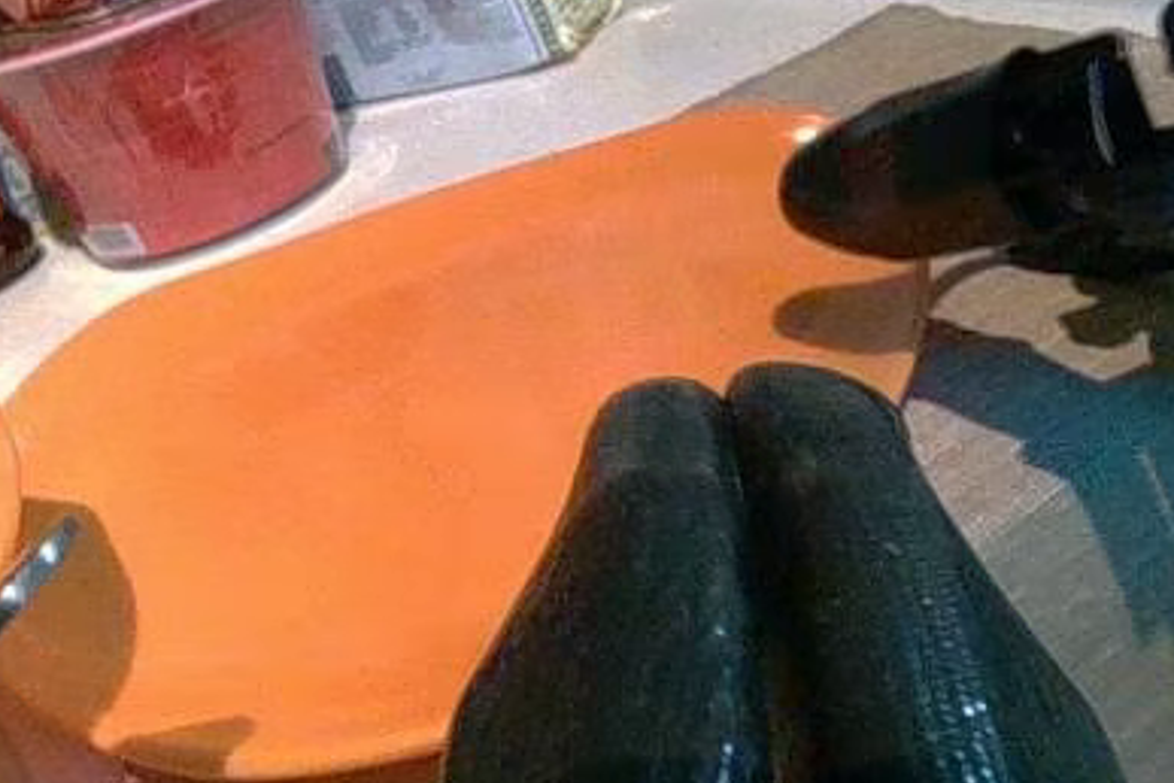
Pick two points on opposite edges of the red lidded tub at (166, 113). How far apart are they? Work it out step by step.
Physical size ≈ 10.3 cm
Opposite edges: (29, 160), (322, 60)
Size in the image = √((322 - 29)² + (160 - 60)²) = 310 px
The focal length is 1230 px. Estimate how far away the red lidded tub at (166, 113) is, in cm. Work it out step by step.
Depth = focal length × physical size / size in the image = 1230 × 10.3 / 310 = 40.9 cm
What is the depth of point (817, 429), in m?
0.084
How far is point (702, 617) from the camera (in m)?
0.066
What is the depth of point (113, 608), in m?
0.238
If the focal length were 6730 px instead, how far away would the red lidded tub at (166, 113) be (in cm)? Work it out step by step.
Depth = focal length × physical size / size in the image = 6730 × 10.3 / 310 = 223.6 cm
